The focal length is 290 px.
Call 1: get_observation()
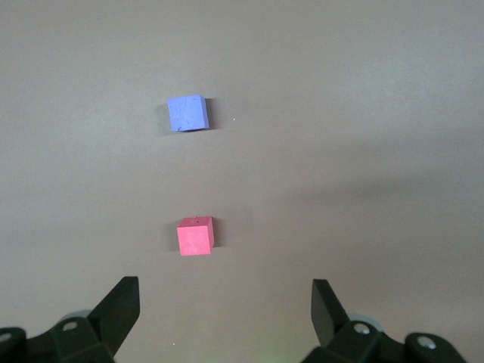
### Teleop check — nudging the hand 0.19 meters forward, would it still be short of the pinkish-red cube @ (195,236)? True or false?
True.

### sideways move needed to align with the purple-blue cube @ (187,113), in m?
0.092 meters to the left.

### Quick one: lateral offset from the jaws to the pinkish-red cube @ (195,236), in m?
0.086 meters to the left.

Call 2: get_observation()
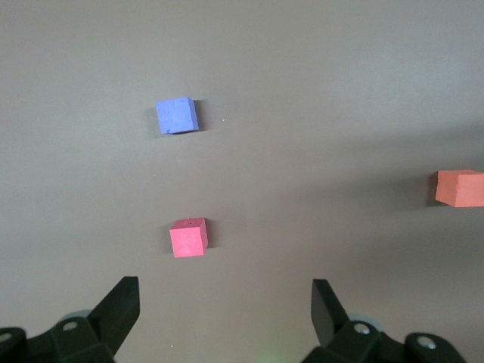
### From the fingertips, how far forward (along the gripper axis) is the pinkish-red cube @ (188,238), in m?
Around 0.403 meters.

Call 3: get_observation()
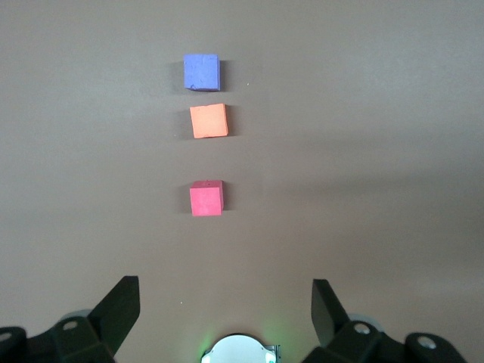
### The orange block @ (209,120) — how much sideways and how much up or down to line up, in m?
0.055 meters to the left, 0.148 meters up.

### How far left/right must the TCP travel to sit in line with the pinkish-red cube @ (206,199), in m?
0.066 meters to the left.

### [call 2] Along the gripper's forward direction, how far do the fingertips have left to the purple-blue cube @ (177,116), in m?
Around 0.380 meters.

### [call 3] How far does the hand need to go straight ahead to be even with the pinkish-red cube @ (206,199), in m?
Around 0.427 meters.

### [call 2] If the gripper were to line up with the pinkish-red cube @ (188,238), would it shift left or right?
Left.

